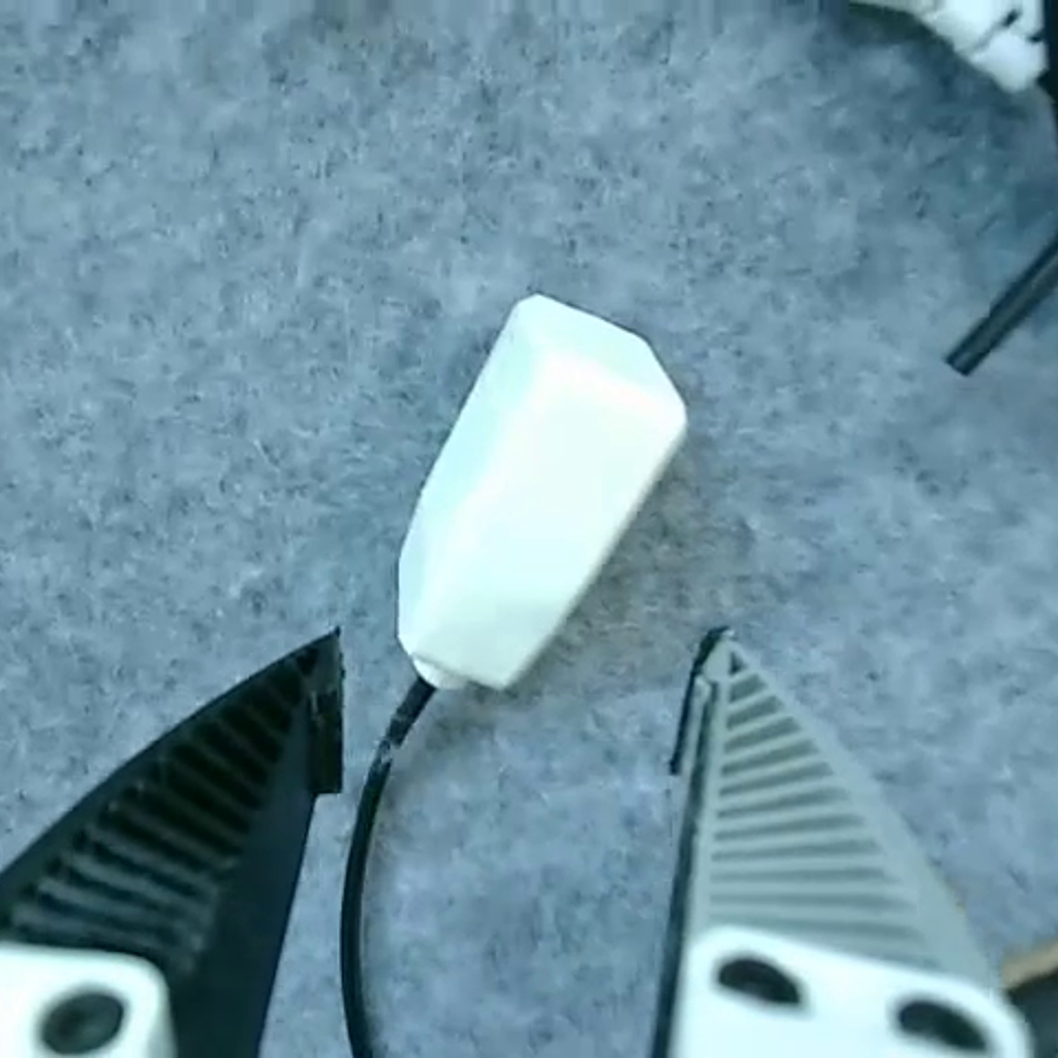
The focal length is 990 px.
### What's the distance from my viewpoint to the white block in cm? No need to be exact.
13

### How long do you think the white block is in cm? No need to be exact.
6

